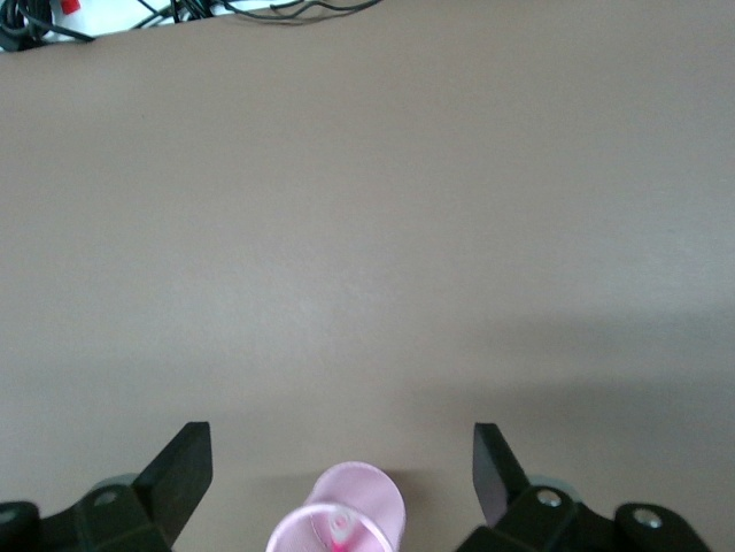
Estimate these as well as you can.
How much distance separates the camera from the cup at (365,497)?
Roughly 328 mm.
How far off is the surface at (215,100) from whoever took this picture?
Close to 439 mm.
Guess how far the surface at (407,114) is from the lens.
About 407 mm.
